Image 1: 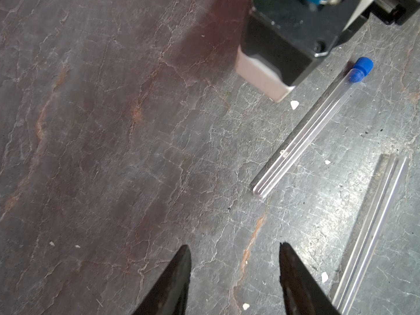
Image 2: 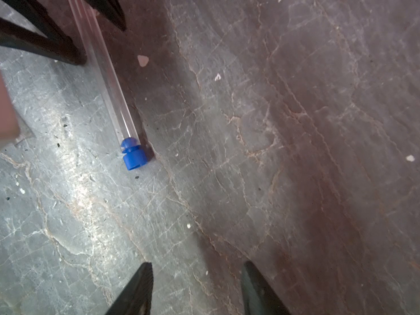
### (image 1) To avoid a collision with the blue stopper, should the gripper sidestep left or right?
Left.

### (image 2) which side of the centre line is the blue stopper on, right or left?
Left.

